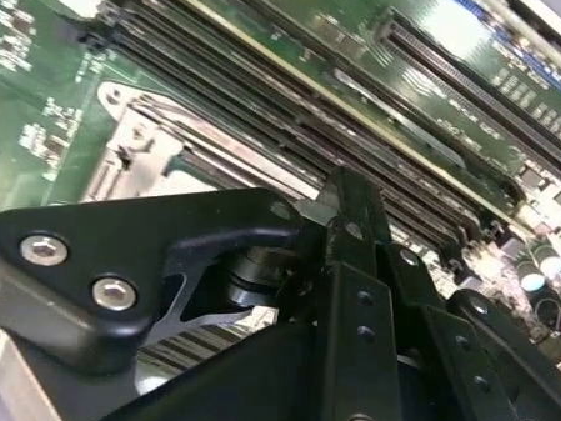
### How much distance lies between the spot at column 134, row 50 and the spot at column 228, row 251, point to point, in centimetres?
8.7 centimetres

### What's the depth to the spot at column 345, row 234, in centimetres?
11.6 centimetres

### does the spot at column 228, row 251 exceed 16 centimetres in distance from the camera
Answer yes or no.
No

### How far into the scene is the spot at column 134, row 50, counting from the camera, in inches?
6.2 inches

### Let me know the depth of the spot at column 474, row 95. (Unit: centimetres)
14.3 centimetres

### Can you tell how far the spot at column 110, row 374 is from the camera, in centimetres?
7.2 centimetres

